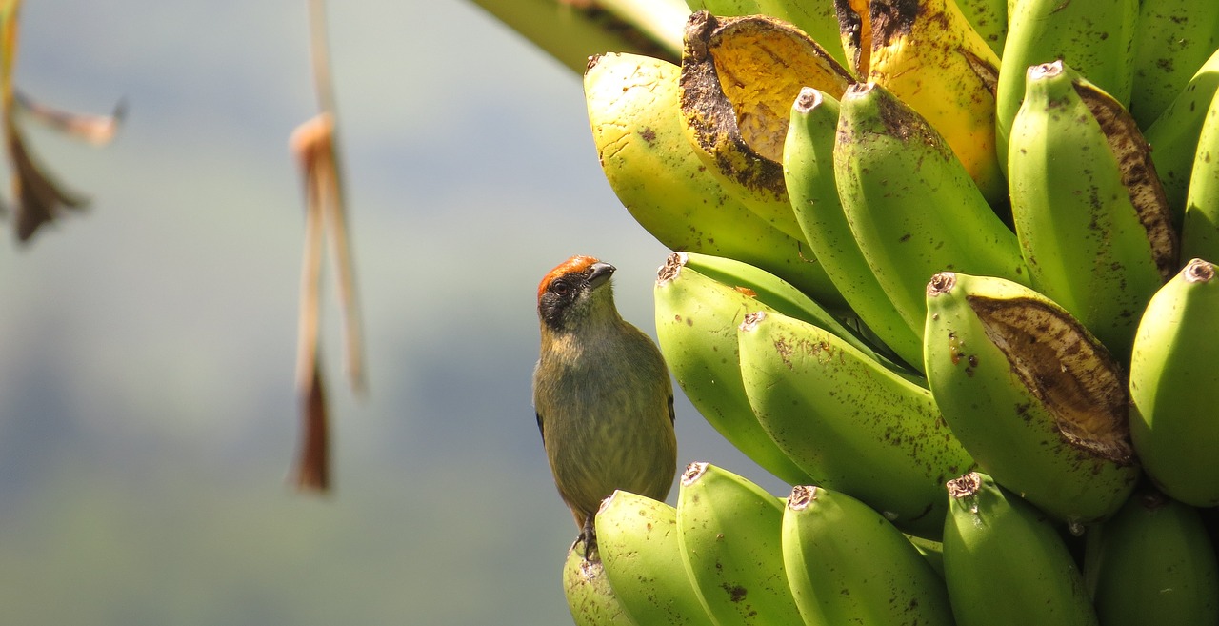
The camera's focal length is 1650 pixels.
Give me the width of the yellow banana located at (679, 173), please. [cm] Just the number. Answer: 3.3
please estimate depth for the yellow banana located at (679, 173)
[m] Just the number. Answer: 0.629
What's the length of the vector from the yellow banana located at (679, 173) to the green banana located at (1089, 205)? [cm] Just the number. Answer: 17.2
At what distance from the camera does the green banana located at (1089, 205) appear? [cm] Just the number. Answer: 50.9
